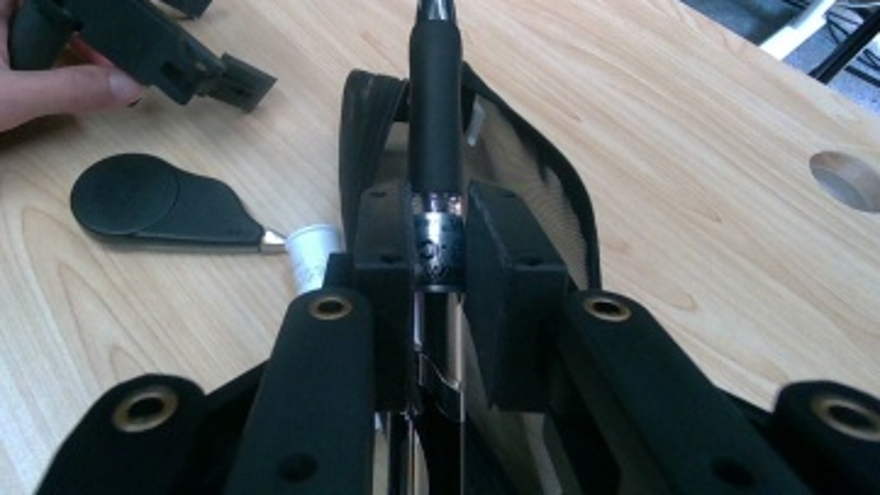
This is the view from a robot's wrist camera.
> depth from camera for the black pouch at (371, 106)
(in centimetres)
Close to 22.3 cm.
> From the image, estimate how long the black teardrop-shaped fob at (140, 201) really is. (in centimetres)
7.6 cm end to end.
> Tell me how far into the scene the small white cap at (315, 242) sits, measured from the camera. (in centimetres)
23.1 cm.
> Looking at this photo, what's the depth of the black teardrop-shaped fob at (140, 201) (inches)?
9.6 in or so.
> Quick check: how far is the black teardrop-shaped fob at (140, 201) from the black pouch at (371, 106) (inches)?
Just about 4.6 in.
